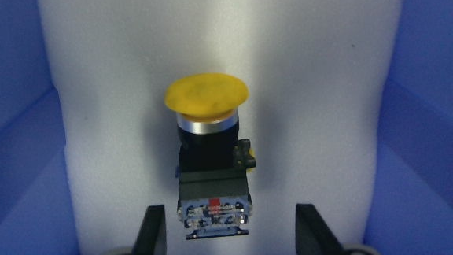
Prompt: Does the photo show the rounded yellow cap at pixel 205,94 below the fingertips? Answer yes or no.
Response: No.

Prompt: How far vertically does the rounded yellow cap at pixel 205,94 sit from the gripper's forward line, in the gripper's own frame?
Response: 5.6 cm up.

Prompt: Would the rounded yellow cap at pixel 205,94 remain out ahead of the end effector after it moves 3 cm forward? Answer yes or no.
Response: No.

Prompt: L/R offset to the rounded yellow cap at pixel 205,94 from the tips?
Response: 1.1 cm left.

